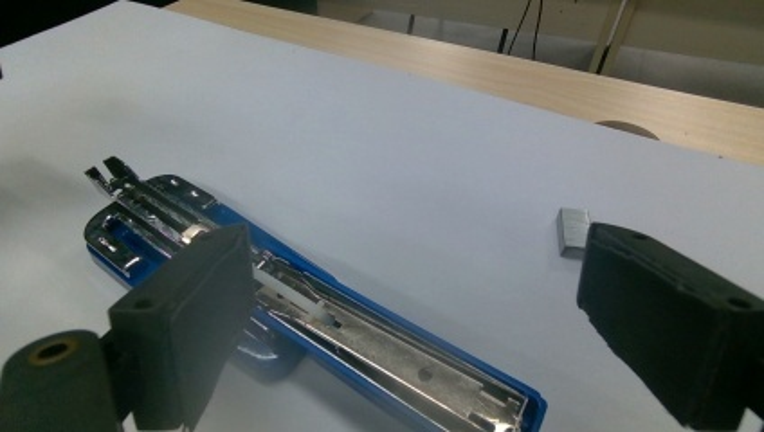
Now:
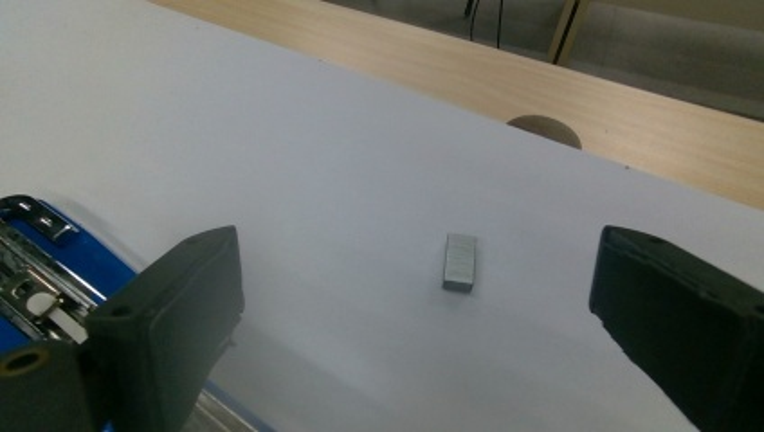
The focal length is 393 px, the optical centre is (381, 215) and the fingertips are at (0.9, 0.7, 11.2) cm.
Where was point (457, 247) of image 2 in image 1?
[570, 219]
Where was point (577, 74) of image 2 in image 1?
[643, 86]
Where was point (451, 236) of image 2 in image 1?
[563, 210]
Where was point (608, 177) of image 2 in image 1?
[704, 164]
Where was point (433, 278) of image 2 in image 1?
[550, 245]
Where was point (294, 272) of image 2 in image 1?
[420, 242]
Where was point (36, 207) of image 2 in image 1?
[184, 184]
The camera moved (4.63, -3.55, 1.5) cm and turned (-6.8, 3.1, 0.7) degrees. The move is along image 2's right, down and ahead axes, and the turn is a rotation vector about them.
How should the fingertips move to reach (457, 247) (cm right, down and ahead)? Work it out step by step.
In image 1: (570, 219)
Lens distortion: small
With the camera's turn undone = (570, 219) rotated by (6.8, -3.1, -0.7) degrees = (545, 170)
Shift in x = 545 - 457 = 88 px
Pixels from centre = 545 - 381 = 164 px
Depth = (focal length * move right - pixels from centre * move ahead) / shift = (393 * 4.63 - 164 * 1.5) / 88 = (1819.59 - 246) / 88 = 1573.59 / 88 = 17.9 cm
Right of the camera = (x - centre x) * depth / focal length = (457 - 381) * 17.9 / 393 = 3.5 cm
Down from the camera = (y - centre y) * depth / focal length = (247 - 215) * 17.9 / 393 = 1.5 cm
From the fingertips = (right, down, depth) - fingertips = (3.5, 1.5, 17.9) - (0.9, 0.7, 11.2) = (2.6, 0.8, 6.7) cm
Between the fingers? no
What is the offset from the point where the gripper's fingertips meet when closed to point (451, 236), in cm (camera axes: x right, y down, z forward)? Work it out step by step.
In image 1: (563, 210)
Lens distortion: small
With the camera's turn undone = (563, 210) rotated by (6.8, -3.1, -0.7) degrees = (539, 162)
Shift in x = 539 - 451 = 88 px
Pixels from centre = 539 - 381 = 158 px
Depth = (focal length * move right - pixels from centre * move ahead) / shift = (393 * 4.63 - 158 * 1.5) / 88 = (1819.59 - 237) / 88 = 1582.59 / 88 = 18.0 cm
Right of the camera = (x - centre x) * depth / focal length = (451 - 381) * 18.0 / 393 = 3.2 cm
Down from the camera = (y - centre y) * depth / focal length = (236 - 215) * 18.0 / 393 = 1.0 cm
From the fingertips = (right, down, depth) - fingertips = (3.2, 1.0, 18.0) - (0.9, 0.7, 11.2) = (2.3, 0.3, 6.8) cm
Between the fingers? no
